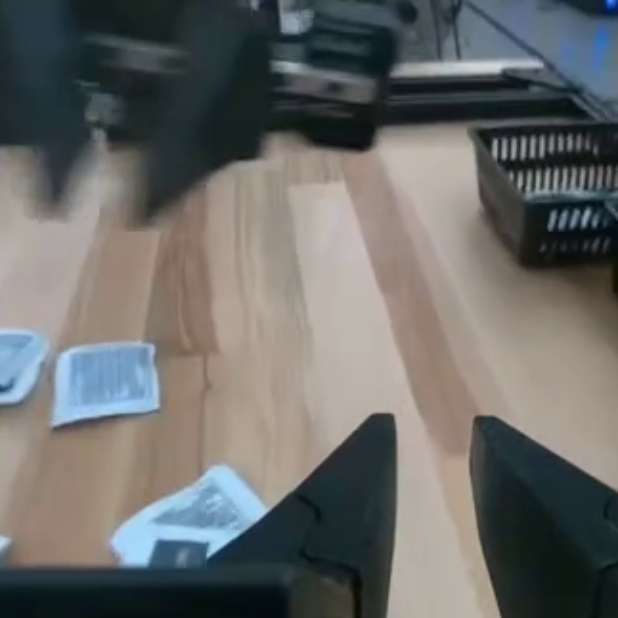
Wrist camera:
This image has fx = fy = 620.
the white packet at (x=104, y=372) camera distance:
30.1cm.
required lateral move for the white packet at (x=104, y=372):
Left.
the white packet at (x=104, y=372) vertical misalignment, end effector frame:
Down: 6.8cm.
